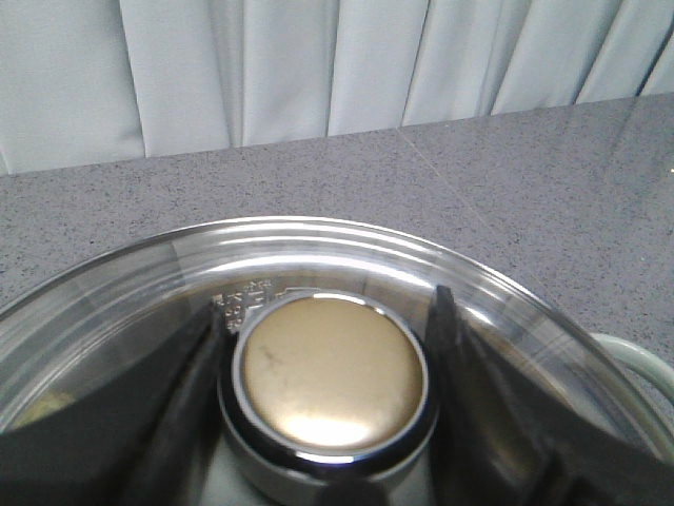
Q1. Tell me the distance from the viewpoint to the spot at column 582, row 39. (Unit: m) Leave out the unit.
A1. 0.621

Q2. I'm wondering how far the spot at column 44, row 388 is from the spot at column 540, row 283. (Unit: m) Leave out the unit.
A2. 0.358

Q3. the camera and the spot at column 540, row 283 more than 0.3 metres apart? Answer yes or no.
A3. Yes

